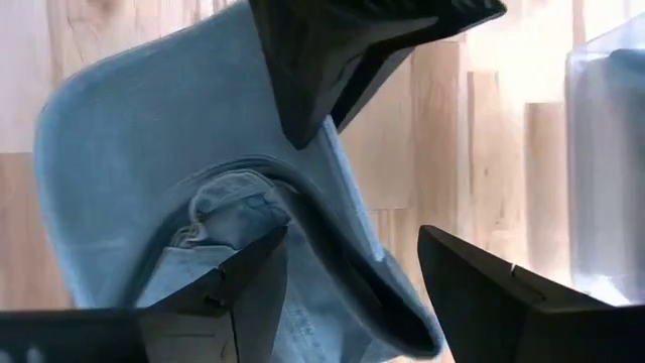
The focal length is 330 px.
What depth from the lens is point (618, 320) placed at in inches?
1.65

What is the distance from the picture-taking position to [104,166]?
16.8cm

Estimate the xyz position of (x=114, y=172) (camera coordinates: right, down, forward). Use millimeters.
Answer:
(-112, -4, 169)

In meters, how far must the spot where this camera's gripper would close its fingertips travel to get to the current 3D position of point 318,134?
0.044

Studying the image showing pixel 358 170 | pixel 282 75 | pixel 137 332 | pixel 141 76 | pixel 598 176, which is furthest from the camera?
pixel 598 176

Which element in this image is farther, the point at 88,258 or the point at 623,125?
the point at 623,125

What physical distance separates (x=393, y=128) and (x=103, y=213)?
184mm

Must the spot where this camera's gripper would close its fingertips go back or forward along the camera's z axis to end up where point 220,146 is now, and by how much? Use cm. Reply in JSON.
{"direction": "forward", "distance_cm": 5.4}

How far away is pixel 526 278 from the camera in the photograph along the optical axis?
6.8cm

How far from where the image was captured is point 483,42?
24.2 cm

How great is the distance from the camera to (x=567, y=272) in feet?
0.835

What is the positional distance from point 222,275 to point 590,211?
0.298 m

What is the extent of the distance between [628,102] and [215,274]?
1.114ft

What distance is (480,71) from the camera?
0.241 m

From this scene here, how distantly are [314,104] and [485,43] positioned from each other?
0.644 ft

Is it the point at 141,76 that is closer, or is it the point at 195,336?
the point at 195,336

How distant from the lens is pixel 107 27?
0.661ft

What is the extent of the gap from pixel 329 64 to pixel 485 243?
0.206 metres

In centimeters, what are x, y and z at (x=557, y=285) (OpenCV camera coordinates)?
(4.6, 2.1, 6.5)

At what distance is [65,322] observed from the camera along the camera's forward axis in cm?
3.4

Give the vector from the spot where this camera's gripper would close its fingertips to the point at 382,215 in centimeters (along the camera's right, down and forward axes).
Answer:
(2.8, 0.5, 12.2)

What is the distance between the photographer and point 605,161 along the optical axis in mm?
259

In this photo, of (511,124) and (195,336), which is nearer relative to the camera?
(195,336)

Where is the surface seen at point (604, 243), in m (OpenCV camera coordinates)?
(0.222, 0.050, 0.259)

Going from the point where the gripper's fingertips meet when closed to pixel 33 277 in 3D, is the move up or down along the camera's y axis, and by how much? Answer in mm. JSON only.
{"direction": "down", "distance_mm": 40}

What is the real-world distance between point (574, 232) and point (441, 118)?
0.143m

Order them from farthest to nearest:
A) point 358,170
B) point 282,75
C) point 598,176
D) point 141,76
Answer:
point 598,176
point 358,170
point 141,76
point 282,75
